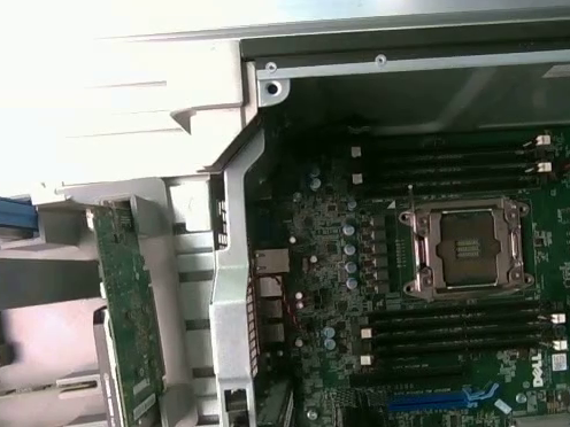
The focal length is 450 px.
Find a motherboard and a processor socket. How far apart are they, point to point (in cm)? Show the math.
Motherboard: pixel (451, 282), depth ≈ 35.2 cm
Processor socket: pixel (468, 255), depth ≈ 35.2 cm
Gap across the image ≈ 2.5 cm
Depth gap = 35.2 - 35.2 = 0.0 cm
Distance = √(gap across the image² + depth gap²) = √(2.5² + 0.0²) = 2.5 cm
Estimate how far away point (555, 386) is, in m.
0.36
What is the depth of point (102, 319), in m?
0.30
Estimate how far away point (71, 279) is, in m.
0.33
